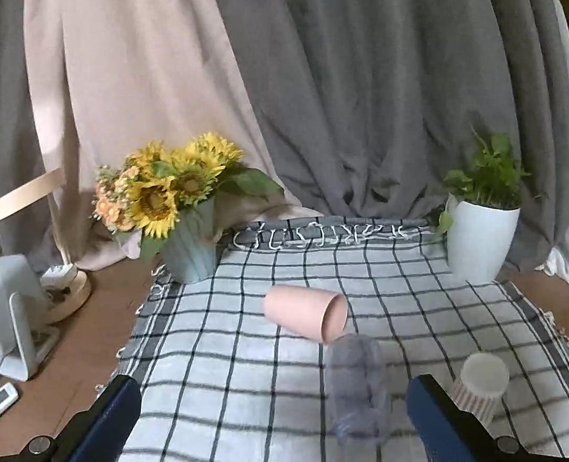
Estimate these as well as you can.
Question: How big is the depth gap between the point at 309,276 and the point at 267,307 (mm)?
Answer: approx. 134 millimetres

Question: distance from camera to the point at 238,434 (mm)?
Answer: approx. 303 millimetres

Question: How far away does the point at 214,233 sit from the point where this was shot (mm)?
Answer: approx. 592 millimetres

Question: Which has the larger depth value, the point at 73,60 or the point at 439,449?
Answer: the point at 73,60

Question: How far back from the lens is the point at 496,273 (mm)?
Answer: approx. 517 millimetres

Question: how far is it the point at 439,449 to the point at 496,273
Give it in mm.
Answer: approx. 571 millimetres

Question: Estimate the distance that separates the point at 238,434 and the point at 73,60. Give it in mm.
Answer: approx. 767 millimetres

